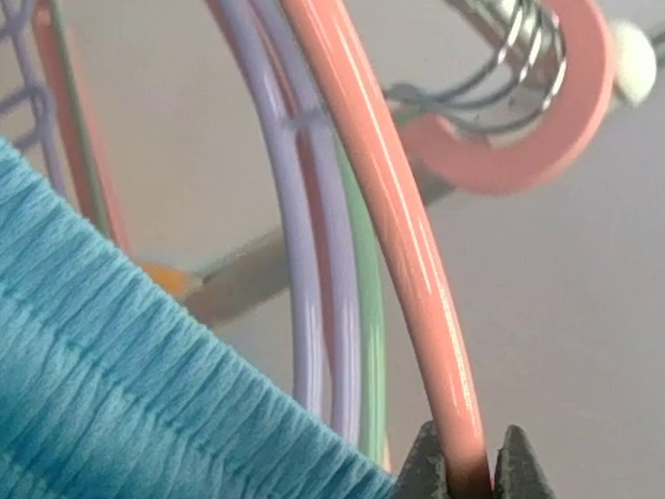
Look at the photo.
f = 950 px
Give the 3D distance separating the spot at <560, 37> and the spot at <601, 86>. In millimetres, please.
20 mm
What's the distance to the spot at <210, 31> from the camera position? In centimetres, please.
73.1 cm
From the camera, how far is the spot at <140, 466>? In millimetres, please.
146 mm
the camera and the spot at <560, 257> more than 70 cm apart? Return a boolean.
true
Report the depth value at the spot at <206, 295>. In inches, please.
16.4 in
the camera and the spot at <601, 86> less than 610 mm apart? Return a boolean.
true
